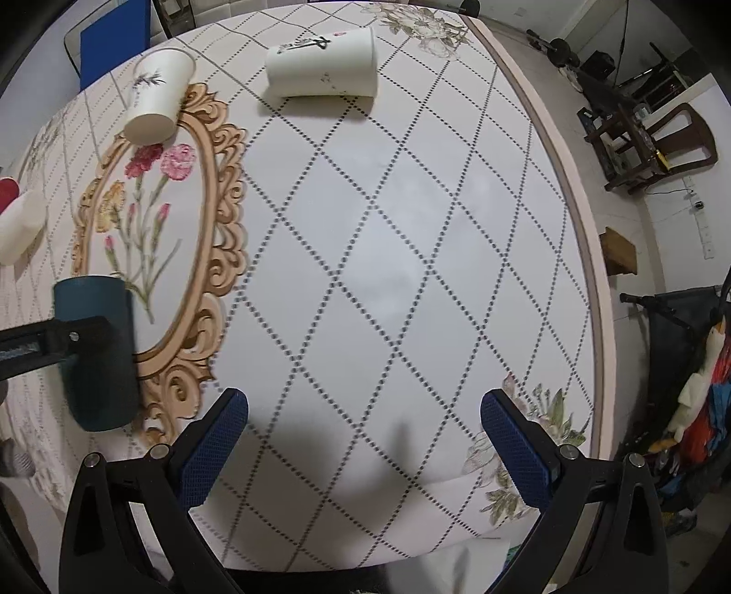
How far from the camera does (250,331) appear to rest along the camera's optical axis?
18.3 cm

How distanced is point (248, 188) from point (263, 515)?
0.259 m

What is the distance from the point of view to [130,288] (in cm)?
17.4

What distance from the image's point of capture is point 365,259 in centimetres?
19.4

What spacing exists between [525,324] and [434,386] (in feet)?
0.306

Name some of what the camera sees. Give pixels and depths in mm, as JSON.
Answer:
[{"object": "table", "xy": [411, 220], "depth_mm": 199}]

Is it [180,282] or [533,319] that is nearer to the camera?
[180,282]

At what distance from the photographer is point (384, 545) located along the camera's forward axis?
0.178 m

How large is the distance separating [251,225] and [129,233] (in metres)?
0.124

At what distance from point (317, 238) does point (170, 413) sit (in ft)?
0.582

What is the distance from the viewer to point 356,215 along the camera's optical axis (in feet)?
0.642

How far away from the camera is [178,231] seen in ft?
0.597

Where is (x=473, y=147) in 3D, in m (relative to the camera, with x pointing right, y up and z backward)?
(0.100, 0.148, -0.211)

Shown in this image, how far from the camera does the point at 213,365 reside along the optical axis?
0.587 feet

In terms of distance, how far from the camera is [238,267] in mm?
185

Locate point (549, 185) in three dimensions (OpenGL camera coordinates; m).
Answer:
(0.188, 0.126, -0.218)
